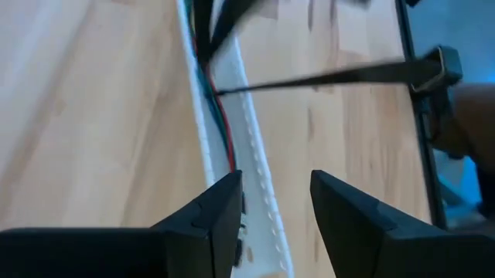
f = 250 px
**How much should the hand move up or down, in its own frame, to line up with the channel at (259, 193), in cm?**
7.3 down

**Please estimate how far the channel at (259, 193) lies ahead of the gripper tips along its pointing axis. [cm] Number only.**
11.3

